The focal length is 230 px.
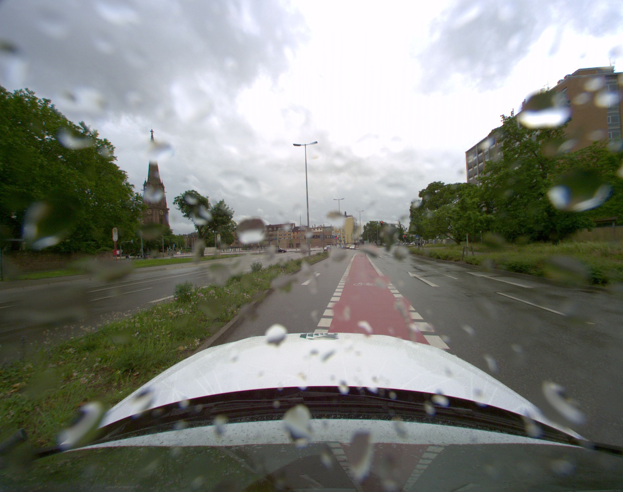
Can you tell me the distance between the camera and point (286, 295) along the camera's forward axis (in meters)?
7.29

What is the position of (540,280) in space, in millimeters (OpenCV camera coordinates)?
(9188, 1450, 9546)

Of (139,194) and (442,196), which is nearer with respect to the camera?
(139,194)

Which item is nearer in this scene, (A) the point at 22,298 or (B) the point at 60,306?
(B) the point at 60,306

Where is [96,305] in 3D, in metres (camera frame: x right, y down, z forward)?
(-6.89, 1.89, 7.30)

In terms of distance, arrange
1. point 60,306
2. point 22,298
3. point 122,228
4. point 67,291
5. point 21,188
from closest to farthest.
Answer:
point 60,306 → point 22,298 → point 67,291 → point 21,188 → point 122,228

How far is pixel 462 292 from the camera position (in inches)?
293

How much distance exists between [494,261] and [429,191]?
214 feet

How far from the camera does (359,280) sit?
1033 centimetres

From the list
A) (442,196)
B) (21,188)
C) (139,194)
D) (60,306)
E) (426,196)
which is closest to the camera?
(60,306)

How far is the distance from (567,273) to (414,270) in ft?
20.0

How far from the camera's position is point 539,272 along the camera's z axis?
31.7 ft

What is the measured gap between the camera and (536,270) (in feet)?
32.0

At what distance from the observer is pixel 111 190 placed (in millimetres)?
28459

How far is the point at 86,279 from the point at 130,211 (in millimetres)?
33514

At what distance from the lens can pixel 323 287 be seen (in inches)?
337

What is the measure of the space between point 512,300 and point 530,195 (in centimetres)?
2553

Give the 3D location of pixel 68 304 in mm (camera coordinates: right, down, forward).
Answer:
(-8314, 1993, 7826)

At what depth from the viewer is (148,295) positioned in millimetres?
8511

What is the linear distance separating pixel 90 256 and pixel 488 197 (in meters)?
57.1

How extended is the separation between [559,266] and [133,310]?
1366cm

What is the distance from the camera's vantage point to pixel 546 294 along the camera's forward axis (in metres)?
6.78

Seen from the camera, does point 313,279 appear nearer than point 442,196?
Yes
